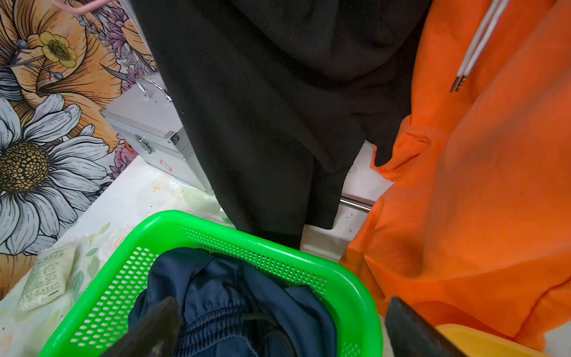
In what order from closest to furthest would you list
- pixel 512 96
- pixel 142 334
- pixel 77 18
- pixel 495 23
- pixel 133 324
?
pixel 142 334 → pixel 512 96 → pixel 495 23 → pixel 133 324 → pixel 77 18

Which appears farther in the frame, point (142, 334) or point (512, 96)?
point (512, 96)

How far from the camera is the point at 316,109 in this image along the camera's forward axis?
0.776 feet

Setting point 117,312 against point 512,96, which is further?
point 117,312

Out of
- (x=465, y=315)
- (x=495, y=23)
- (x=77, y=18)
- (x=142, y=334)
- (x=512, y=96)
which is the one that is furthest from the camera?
(x=77, y=18)

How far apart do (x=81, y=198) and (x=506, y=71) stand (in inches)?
31.21

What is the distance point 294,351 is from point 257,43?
0.966 ft

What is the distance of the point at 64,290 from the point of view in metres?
0.379

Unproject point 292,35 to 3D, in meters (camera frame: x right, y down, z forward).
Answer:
(0.005, -0.094, 0.152)

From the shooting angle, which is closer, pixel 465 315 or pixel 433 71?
pixel 465 315

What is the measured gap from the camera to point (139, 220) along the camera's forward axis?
0.462 metres

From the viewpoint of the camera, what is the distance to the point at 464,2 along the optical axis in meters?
0.271

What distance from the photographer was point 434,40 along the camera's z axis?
312mm

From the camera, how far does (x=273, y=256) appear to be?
0.898 feet

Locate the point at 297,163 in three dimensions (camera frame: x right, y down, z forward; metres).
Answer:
(0.013, -0.016, 0.251)

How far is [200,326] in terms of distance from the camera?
23.2 centimetres

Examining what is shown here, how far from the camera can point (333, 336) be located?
266 mm

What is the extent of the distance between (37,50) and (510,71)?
74.2 centimetres

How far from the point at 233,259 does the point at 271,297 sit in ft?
0.279

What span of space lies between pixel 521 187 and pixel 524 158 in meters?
0.014

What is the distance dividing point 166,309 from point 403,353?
0.094 m

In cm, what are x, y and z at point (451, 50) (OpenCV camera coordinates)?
(22.4, -16.0, 29.3)

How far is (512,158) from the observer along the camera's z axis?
10.9cm
